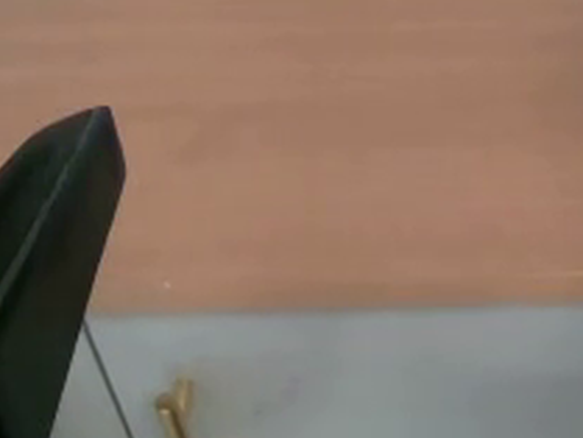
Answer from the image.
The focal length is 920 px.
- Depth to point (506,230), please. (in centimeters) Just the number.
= 40.1
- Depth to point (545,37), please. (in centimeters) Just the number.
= 50.7
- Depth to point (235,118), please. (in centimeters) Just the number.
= 47.3
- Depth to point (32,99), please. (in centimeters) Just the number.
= 49.8
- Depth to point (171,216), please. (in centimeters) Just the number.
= 42.5
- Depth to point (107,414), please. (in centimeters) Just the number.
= 49.3
